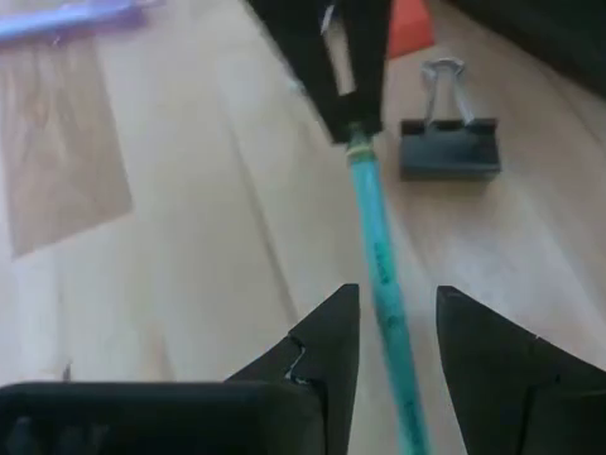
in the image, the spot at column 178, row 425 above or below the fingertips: Below.
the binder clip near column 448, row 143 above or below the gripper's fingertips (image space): Above.
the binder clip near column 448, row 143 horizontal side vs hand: Right.
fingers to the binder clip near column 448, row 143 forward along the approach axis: 4 cm.
